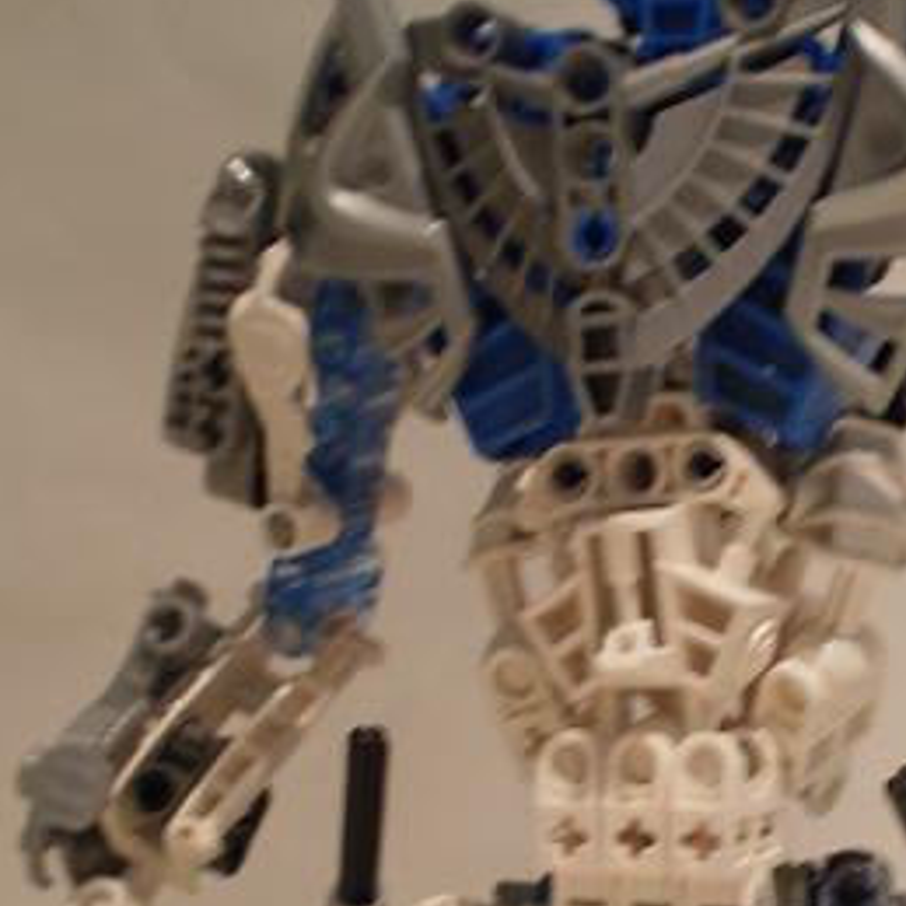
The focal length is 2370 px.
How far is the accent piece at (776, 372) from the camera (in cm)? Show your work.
Endpoints: (751, 283), (808, 461)
Actual span ~ 1.9 cm
Span in pixels = sqrt((808 - 751)**2 + (461 - 283)**2) = 187 px
Depth = focal length * actual span / span in pixels = 2370 * 1.9 / 187 = 24.1 cm
